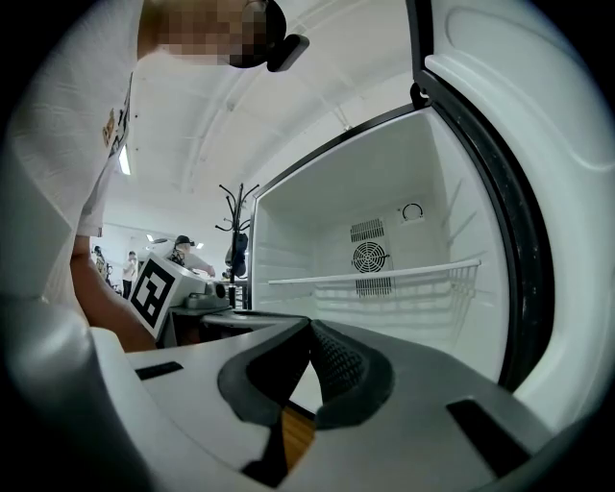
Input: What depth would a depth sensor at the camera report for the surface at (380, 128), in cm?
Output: 16.9cm.
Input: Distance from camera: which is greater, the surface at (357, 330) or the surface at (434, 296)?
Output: The surface at (434, 296).
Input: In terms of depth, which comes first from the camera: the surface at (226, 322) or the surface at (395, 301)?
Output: The surface at (226, 322).
